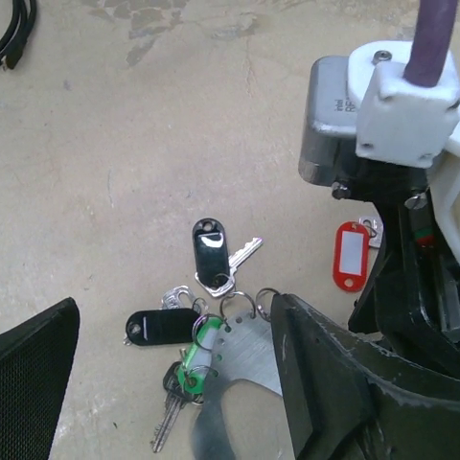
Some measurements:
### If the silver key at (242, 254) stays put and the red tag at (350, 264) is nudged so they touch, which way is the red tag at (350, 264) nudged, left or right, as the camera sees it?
left

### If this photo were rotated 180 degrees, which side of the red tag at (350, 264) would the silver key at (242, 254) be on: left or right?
right

